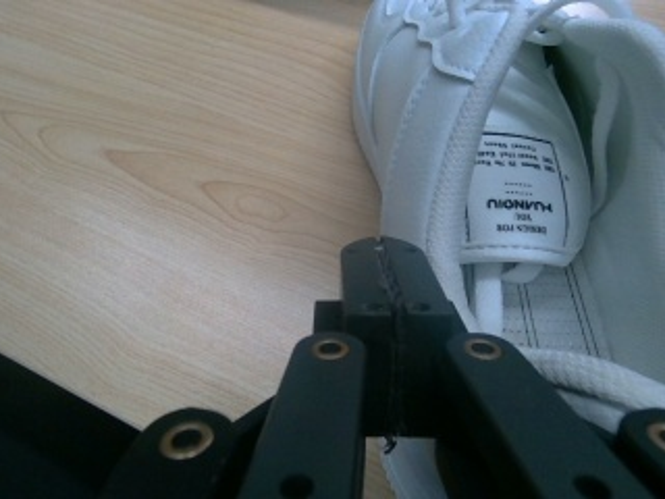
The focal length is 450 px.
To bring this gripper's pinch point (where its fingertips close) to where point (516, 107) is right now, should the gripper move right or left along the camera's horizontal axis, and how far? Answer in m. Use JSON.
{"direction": "right", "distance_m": 0.060}

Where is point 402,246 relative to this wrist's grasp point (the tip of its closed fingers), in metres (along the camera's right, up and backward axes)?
(0.007, 0.007, -0.001)

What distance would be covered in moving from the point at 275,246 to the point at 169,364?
0.07 meters

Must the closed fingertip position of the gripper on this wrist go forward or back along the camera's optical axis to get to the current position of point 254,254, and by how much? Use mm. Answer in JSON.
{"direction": "forward", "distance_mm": 89}

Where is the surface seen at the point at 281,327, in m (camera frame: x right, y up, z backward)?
(-0.020, -0.031, -0.183)

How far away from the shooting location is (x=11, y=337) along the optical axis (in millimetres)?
180

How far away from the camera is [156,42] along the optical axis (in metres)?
0.28

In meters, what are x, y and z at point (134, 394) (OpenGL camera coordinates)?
(-0.074, -0.054, -0.168)

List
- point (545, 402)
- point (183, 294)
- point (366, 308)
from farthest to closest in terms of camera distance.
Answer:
point (183, 294)
point (366, 308)
point (545, 402)

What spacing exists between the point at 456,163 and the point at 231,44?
0.714ft

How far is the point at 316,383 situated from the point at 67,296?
165 mm

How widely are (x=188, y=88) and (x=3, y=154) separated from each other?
0.329ft

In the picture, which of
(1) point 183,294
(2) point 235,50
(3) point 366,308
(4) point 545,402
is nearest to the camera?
(4) point 545,402

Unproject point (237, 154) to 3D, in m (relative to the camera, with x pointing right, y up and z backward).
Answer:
(-0.049, 0.049, -0.233)

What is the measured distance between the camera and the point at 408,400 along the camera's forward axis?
78 mm

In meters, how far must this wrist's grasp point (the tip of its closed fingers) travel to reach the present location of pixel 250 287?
0.09

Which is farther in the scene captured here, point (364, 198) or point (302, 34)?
point (302, 34)

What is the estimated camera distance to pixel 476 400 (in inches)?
2.38

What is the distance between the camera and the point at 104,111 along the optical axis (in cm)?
25.0

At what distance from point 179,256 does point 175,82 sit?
122 millimetres

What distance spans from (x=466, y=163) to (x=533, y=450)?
86mm

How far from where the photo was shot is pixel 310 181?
0.736 ft

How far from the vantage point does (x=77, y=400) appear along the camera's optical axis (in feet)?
0.55

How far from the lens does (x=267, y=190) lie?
0.22 meters

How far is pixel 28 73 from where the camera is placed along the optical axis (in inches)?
10.51

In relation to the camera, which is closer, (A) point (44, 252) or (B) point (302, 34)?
(A) point (44, 252)

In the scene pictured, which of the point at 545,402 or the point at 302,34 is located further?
the point at 302,34
